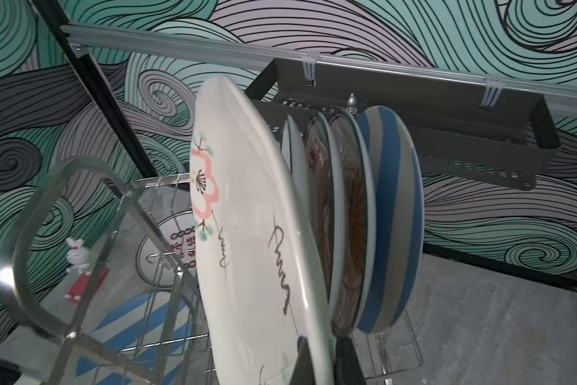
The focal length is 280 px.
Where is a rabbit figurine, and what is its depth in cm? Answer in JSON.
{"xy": [79, 252], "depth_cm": 58.8}
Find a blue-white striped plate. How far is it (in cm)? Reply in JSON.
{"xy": [391, 149], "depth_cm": 22.4}
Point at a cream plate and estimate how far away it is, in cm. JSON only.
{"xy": [254, 266], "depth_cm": 16.6}
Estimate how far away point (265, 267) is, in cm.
15.2
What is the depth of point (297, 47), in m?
0.481
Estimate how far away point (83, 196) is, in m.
0.699
